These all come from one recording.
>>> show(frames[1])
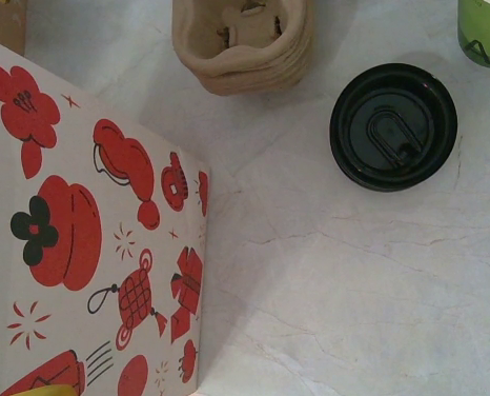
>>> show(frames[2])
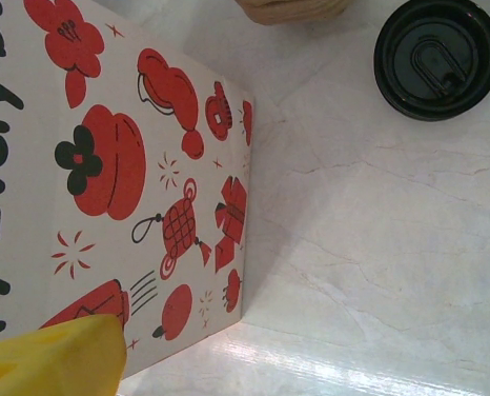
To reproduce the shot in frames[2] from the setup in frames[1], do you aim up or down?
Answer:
down
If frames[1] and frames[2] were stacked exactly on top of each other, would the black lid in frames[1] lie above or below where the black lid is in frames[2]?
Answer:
below
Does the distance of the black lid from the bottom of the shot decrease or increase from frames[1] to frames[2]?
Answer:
increase
